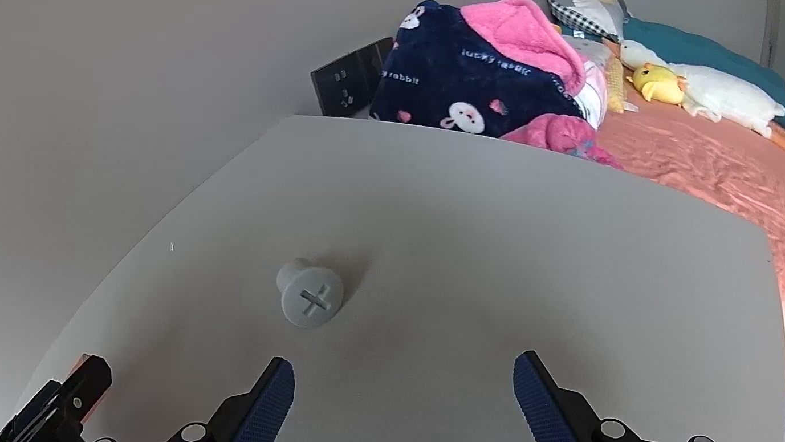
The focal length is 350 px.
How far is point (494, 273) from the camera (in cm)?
17.9
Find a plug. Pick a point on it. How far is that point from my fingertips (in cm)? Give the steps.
Where the fingertips would meet: at (407, 366), depth ≈ 12.9 cm
Plug: at (311, 292), depth ≈ 16.2 cm
Forward = object depth - fingertip depth = 16.2 - 12.9 = 3.3 cm
Right of the fingertips ≈ -4.5 cm
Down from the fingertips ≈ -2.6 cm
Total distance = √(forward² + right² + down²) = √(3.3² + (-4.5)² + (-2.6)²) = 6.2 cm
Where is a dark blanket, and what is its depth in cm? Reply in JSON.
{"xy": [461, 74], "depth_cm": 36.5}
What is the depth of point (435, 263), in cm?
19.0
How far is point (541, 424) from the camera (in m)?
0.089
